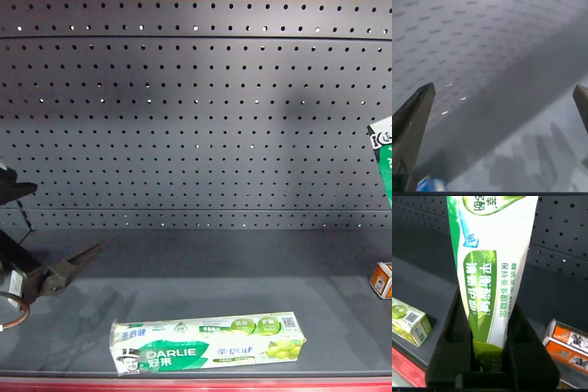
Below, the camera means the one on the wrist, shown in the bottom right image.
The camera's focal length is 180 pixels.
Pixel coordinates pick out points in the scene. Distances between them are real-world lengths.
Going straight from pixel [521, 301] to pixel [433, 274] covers 8 inches.
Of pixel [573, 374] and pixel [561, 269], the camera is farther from pixel [561, 269].
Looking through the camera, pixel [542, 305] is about 14 inches away.
